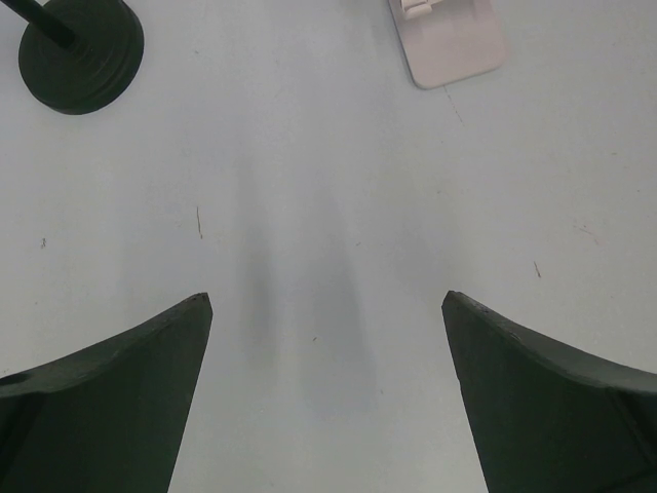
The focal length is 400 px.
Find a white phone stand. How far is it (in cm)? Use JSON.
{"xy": [447, 46], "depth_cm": 28.3}
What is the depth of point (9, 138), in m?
0.346
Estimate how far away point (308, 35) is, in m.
0.310
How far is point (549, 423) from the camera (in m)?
0.077
